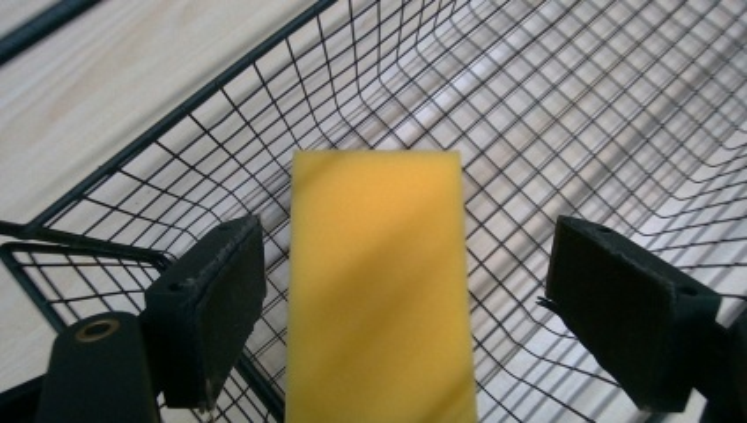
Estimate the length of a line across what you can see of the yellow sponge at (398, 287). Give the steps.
Physical size ≈ 6.6 cm
Edges: (291, 287), (465, 287)
Size in the image = 465 - 291 = 174 px
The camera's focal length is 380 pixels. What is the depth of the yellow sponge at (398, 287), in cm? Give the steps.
Distance = focal length * physical size / size in the image = 380 * 6.6 / 174 = 14.4 cm
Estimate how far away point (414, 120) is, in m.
0.19
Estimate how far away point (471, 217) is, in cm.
18.5
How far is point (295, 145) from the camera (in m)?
0.19
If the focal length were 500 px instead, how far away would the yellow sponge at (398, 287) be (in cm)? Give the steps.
Distance = focal length * physical size / size in the image = 500 * 6.6 / 174 = 19.0 cm
